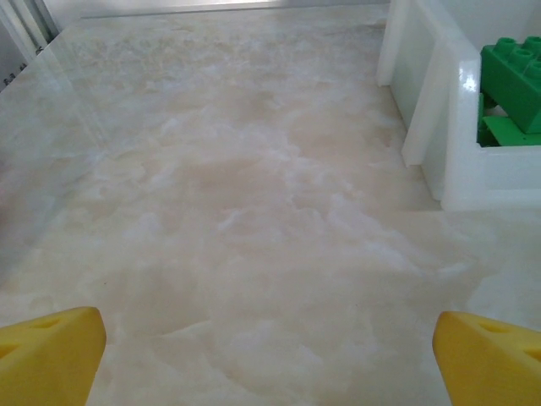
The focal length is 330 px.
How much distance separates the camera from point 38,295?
6.54 inches

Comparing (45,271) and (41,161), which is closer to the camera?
(45,271)

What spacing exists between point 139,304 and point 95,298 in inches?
0.93

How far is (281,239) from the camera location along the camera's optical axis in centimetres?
17.9

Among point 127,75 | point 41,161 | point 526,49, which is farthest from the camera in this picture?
point 127,75

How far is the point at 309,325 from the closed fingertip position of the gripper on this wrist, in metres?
0.061

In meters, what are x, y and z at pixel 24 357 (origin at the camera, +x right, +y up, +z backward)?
(-0.048, -0.030, -0.066)

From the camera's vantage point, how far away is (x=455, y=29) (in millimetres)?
154

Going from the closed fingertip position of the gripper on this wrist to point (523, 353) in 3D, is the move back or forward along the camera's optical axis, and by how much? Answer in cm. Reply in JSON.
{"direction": "back", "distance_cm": 2.6}

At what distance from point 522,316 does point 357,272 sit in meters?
0.072

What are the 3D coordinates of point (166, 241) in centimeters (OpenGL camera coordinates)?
(-5.4, -2.0, -18.3)

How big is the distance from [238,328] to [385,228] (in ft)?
0.303

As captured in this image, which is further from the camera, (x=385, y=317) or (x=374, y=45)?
(x=374, y=45)

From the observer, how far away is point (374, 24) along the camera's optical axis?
1.115ft

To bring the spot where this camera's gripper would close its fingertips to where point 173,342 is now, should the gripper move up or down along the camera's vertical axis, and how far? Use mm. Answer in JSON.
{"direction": "down", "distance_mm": 27}

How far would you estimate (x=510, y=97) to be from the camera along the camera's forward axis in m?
0.178

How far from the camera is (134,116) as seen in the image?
26.2 cm

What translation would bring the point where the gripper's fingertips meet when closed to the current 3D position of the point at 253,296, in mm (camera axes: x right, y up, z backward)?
(-6, -9, -65)

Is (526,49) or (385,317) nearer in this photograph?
(385,317)

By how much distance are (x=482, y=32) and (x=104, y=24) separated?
389 mm

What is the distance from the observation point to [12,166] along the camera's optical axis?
233 mm

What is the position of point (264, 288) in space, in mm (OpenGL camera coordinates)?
(0, -40, -162)

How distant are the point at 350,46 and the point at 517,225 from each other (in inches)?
8.58

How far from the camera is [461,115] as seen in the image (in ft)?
0.466

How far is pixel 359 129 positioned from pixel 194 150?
0.381ft

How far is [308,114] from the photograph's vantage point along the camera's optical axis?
0.815 ft

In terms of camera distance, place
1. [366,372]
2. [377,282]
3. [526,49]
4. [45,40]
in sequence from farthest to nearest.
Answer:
[45,40] > [526,49] > [377,282] > [366,372]
